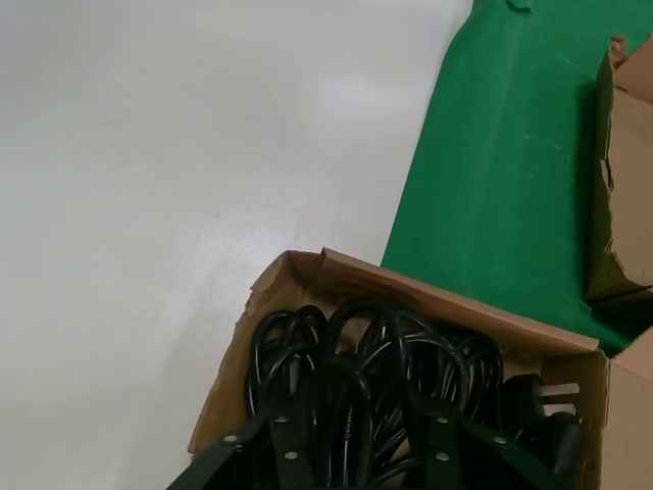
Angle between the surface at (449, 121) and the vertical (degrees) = 68°
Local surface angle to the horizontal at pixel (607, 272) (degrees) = 83°
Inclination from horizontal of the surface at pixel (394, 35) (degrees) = 0°
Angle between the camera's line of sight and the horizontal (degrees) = 67°
